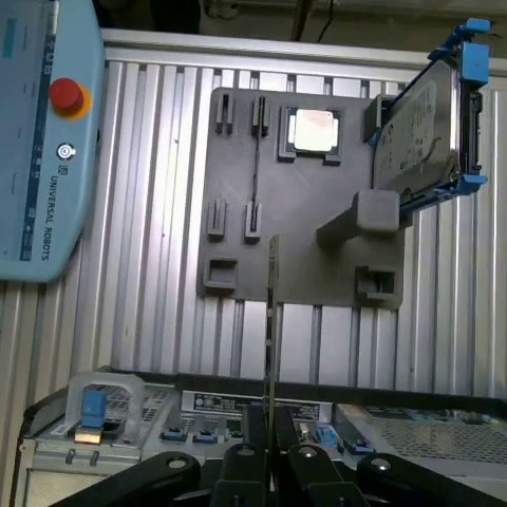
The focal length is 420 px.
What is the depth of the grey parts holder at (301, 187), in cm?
43.8
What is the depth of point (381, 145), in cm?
40.1
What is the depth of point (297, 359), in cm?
41.7
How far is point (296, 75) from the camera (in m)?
0.445
